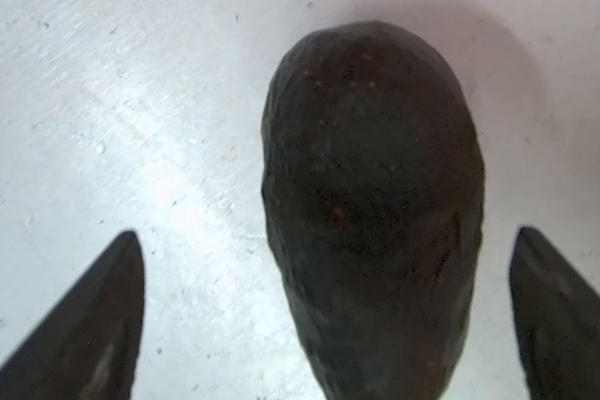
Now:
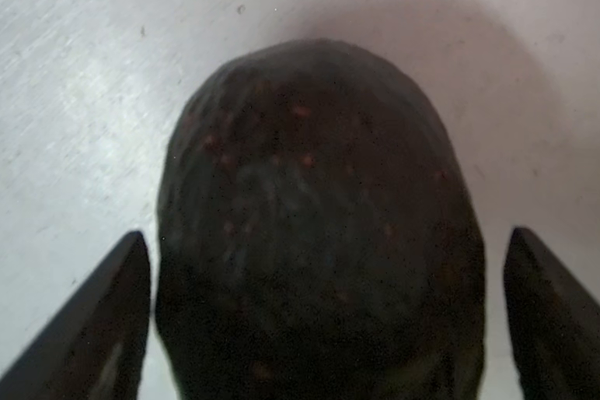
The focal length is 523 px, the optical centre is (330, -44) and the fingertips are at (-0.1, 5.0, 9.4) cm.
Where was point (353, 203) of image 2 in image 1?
[399, 112]
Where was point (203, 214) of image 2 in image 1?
[303, 116]
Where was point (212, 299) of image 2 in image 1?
[311, 166]
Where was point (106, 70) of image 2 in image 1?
[209, 45]
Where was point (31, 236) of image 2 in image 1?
[145, 166]
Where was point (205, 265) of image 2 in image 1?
[305, 146]
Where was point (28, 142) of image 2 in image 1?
[148, 94]
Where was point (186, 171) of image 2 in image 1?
[290, 93]
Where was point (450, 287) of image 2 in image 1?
[459, 172]
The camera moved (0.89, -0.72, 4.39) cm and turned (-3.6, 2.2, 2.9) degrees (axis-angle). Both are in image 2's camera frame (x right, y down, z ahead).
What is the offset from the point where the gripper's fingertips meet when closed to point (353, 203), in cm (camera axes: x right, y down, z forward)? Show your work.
Match in image 1: (399, 112)
Lens distortion: small
Corrected for the turn = (399, 112) rotated by (3.6, -2.2, -2.9) degrees = (385, 73)
Disparity in y = 73 - 203 = -130 px
Pixels from centre = 73 - (-44) = 117 px
Depth = (focal length * move down - pixels from centre * move ahead) / disparity = (523 * (-0.72) - 117 * 4.39) / (-130) = (-376.56 - 513.63) / (-130) = -890.19 / (-130) = 6.8 cm
Right of the camera ~ 0.3 cm
Down from the camera ~ 3.0 cm
From the fingertips = (right, down, depth) - fingertips = (0.3, 3.0, 6.8) - (-0.1, 5.0, 9.4) = (0.4, -2.0, -2.6) cm
Between the fingers? no
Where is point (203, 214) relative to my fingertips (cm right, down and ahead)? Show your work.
Match in image 1: (303, 116)
Lens distortion: small
Corrected for the turn = (303, 116) rotated by (3.6, -2.2, -2.9) degrees = (291, 83)
Disparity in y = 83 - 214 = -131 px
Pixels from centre = 83 - (-44) = 127 px
Depth = (focal length * move down - pixels from centre * move ahead) / disparity = (523 * (-0.72) - 127 * 4.39) / (-131) = (-376.56 - 557.53) / (-131) = -934.09 / (-131) = 7.1 cm
Right of the camera ~ -1.7 cm
Down from the camera ~ 3.3 cm
From the fingertips = (right, down, depth) - fingertips = (-1.7, 3.3, 7.1) - (-0.1, 5.0, 9.4) = (-1.6, -1.7, -2.3) cm
Between the fingers? no
